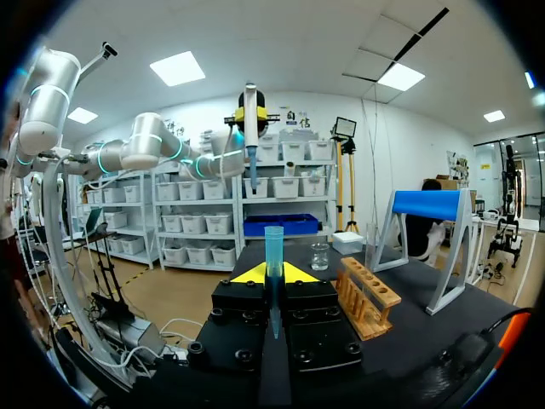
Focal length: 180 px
Checking: how far is pixel (126, 239) from my camera right now? Round it. Don't use digits.
Answer:
two hundred twelve centimetres
Tell me the distance from the viewpoint to pixel (385, 254). Round it. Don't use digits.
Answer:
sixty-three centimetres
Pixel (318, 196) is it farther from camera than pixel (381, 162)? Write 1 for yes and 0 for no.
Answer:
0
Between pixel (176, 198) and pixel (143, 290), which is at greater depth?
Answer:
pixel (176, 198)
At what distance from the camera does pixel (197, 289) appear? Round it. Don't use digits.
Answer:
one hundred sixty-eight centimetres
